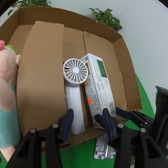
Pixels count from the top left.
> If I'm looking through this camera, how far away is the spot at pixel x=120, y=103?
It's roughly 30.8 centimetres from the lens.
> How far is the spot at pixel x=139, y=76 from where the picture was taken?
63.3 centimetres.
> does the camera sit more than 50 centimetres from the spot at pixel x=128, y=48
yes
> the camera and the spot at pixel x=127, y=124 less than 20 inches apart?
yes
